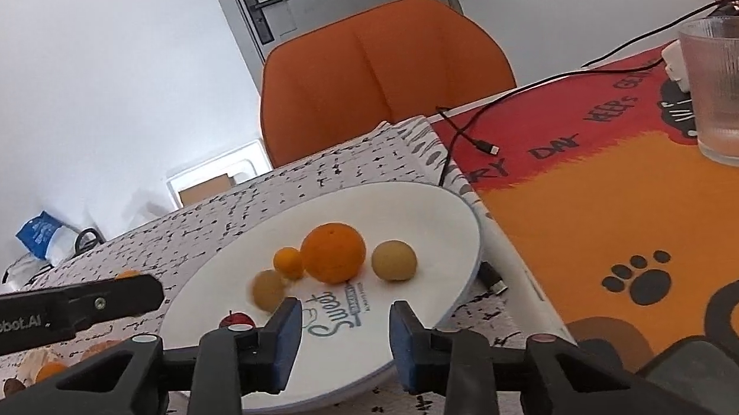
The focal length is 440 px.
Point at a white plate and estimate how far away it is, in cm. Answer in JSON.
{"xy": [425, 227], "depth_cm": 28.0}
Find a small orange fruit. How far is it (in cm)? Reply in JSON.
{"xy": [289, 262], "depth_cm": 30.9}
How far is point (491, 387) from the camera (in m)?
0.070
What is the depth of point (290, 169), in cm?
56.4
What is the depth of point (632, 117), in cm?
35.6
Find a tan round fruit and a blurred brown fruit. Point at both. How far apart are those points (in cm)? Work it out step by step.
Tan round fruit: at (393, 260), depth: about 26.0 cm
Blurred brown fruit: at (268, 288), depth: about 28.8 cm
Difference across the image: about 8.3 cm
Depth difference = 28.8 - 26.0 = 2.8 cm
Straight-line distance = sqrt(difference across the image^2 + depth difference^2) = sqrt(8.3^2 + 2.8^2) = 8.8 cm
